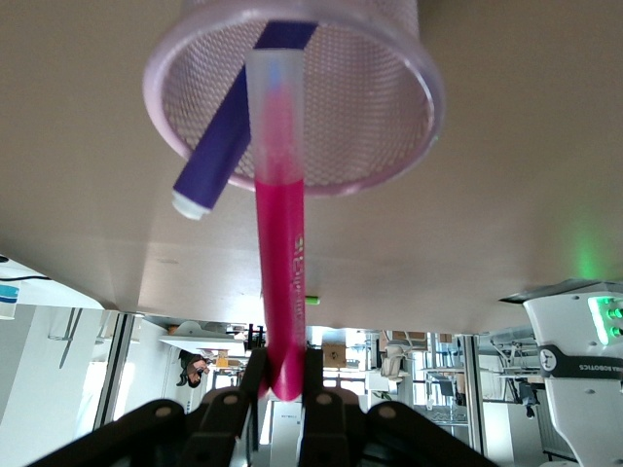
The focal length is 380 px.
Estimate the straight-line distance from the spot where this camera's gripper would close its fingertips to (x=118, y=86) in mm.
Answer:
205

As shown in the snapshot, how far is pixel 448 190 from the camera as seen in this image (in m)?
0.344

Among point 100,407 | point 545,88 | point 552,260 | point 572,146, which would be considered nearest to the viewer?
point 545,88

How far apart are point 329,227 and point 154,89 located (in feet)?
1.127

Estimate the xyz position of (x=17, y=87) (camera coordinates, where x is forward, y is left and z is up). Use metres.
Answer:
(0.242, 0.193, 0.096)

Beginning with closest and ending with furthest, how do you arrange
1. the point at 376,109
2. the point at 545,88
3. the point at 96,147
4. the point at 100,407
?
the point at 376,109 < the point at 545,88 < the point at 96,147 < the point at 100,407

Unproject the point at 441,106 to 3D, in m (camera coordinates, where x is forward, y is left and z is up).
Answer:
(0.118, -0.040, 0.041)

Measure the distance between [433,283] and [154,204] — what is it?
0.481 m

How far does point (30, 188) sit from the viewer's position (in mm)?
384

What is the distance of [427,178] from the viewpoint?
325mm

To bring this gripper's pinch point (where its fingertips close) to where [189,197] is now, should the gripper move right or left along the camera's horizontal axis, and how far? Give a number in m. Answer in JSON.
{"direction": "left", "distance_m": 0.033}

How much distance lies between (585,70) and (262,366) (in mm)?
231

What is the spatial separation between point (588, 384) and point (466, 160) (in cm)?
54.1

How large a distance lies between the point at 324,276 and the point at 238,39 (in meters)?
0.533

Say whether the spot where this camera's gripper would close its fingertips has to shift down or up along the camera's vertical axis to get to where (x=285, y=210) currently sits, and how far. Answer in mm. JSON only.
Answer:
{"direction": "up", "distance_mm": 67}

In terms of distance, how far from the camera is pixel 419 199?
0.363 metres

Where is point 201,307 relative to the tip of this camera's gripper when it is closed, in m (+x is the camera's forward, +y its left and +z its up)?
(0.876, 0.299, -0.142)

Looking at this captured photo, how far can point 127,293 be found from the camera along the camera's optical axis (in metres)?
0.891

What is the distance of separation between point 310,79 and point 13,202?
42.9cm

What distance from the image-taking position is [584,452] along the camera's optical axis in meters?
0.591

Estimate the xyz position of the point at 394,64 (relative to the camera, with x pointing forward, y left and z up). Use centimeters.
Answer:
(13.9, -3.0, 6.3)

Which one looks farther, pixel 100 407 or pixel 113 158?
pixel 100 407

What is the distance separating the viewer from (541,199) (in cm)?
35.0

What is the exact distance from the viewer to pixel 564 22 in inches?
7.16

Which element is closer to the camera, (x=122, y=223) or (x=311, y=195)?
(x=311, y=195)

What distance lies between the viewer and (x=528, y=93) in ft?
0.740

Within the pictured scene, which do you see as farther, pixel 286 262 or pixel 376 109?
pixel 376 109
